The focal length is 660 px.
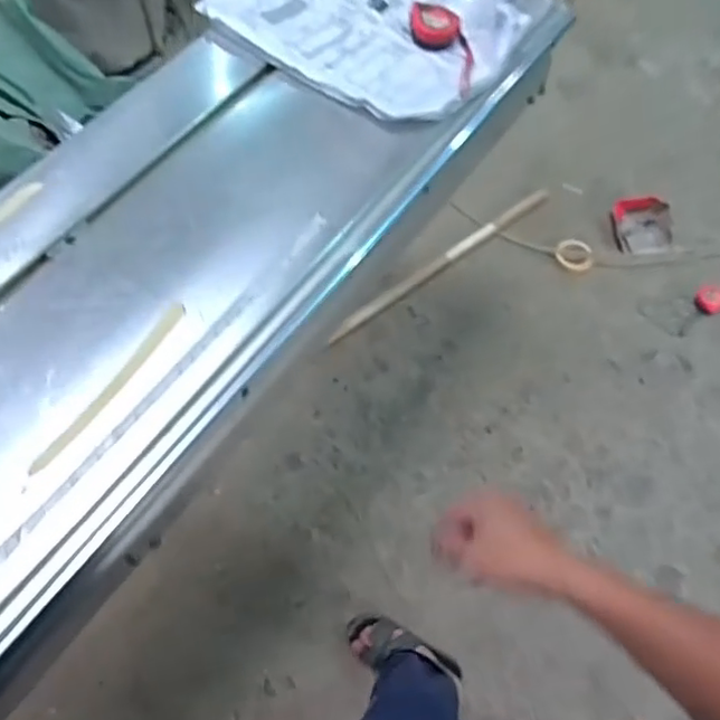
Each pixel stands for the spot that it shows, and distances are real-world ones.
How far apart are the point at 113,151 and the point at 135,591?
0.900 m

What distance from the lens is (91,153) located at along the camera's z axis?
0.863 meters

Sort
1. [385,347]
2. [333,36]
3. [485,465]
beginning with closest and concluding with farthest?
[333,36] → [485,465] → [385,347]

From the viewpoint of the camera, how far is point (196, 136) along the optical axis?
0.918 metres

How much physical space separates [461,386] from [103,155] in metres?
1.149

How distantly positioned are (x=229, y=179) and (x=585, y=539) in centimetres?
122.9

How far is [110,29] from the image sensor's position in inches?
80.09

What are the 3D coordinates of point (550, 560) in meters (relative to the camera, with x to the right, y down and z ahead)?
(0.152, 0.162, 0.526)

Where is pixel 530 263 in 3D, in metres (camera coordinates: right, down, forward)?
(0.498, -0.275, 2.007)

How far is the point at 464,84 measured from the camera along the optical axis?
99.0cm

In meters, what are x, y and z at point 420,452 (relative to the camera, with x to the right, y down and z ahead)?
(0.151, 0.236, 1.652)

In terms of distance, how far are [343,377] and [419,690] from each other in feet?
2.942

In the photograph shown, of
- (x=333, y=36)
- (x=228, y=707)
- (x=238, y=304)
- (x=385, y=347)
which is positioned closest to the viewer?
(x=238, y=304)

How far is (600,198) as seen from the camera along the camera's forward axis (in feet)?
6.923

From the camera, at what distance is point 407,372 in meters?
1.796

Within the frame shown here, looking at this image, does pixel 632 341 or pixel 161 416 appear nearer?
pixel 161 416

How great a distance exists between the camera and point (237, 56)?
977 mm

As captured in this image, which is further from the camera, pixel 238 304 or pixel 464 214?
pixel 464 214

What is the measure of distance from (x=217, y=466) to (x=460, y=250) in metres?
0.952

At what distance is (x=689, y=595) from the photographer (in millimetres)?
1500

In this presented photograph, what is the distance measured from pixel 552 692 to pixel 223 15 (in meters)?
1.401

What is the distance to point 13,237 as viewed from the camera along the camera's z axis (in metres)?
0.798

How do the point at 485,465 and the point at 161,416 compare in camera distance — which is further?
the point at 485,465
